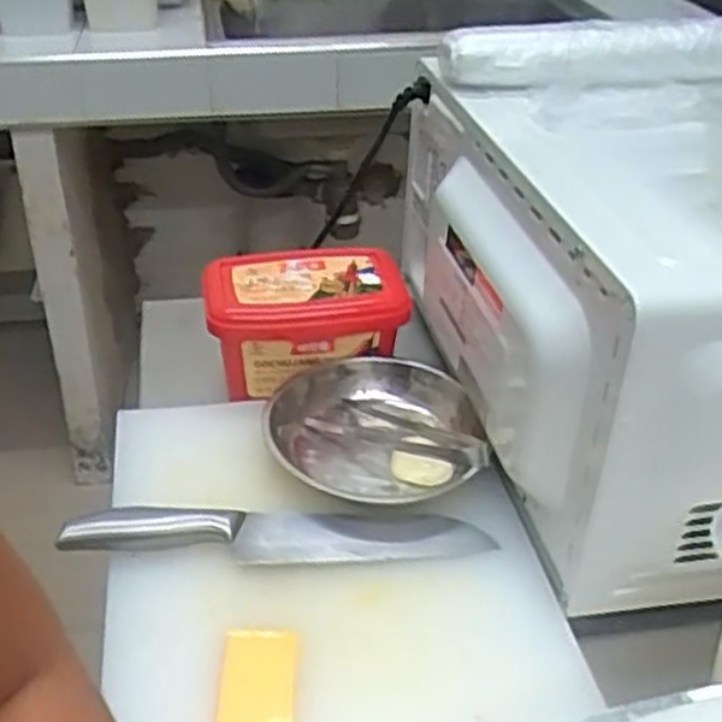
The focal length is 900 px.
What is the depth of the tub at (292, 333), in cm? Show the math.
Opposite edges: (203, 313), (412, 313)
Actual span across the view ≈ 17.1 cm
Apparent span = 412 − 203 = 209 px
Depth = focal length × actual span / apparent span = 900 × 17.1 / 209 = 73.6 cm
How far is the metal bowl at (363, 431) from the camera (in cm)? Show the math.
Opposite edges: (264, 431), (485, 432)
Actual span across the view ≈ 16.5 cm
Apparent span = √((485 − 264)² + (432 − 431)²) = 221 px
Depth = focal length × actual span / apparent span = 900 × 16.5 / 221 = 67.2 cm
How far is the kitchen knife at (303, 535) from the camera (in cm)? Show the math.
Opposite edges: (60, 532), (497, 543)
Actual span across the view ≈ 28.3 cm
Apparent span = √((497 − 60)² + (543 − 532)²) = 437 px
Depth = focal length × actual span / apparent span = 900 × 28.3 / 437 = 58.3 cm
